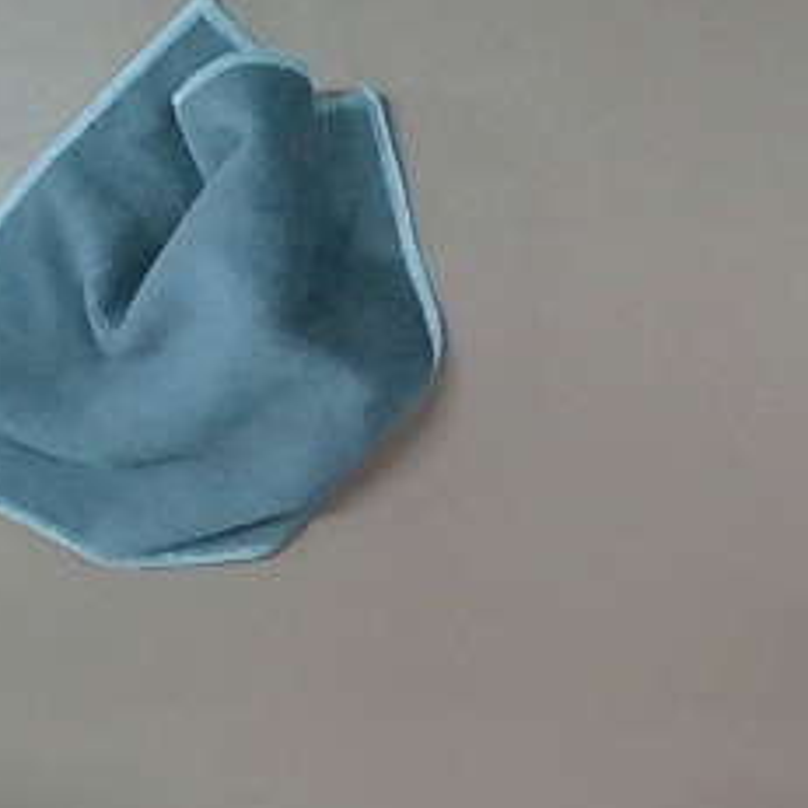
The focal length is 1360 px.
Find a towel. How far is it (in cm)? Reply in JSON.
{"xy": [159, 306], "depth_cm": 53.2}
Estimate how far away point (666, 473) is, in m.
0.568
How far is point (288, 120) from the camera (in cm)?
50.5
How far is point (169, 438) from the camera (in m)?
0.551
